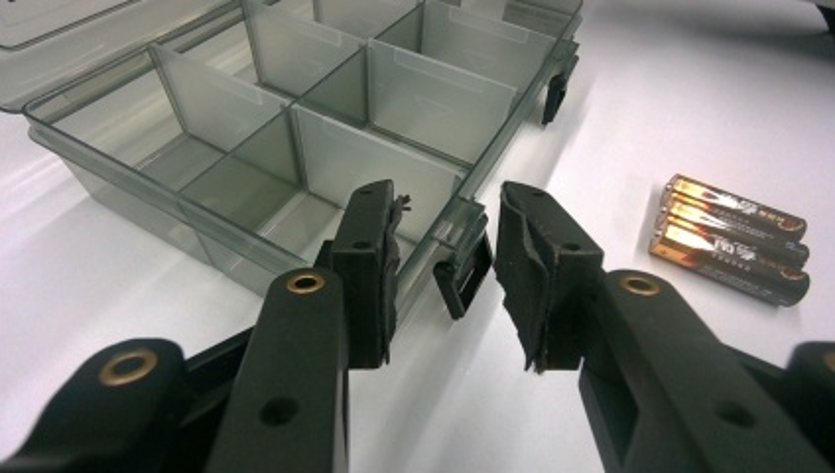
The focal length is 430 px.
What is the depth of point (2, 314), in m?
0.133
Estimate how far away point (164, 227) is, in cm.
14.3
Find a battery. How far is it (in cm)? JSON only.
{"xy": [711, 255], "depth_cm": 15.4}
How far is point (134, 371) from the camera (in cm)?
5.4
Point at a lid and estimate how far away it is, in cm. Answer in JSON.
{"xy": [62, 34], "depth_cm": 22.6}
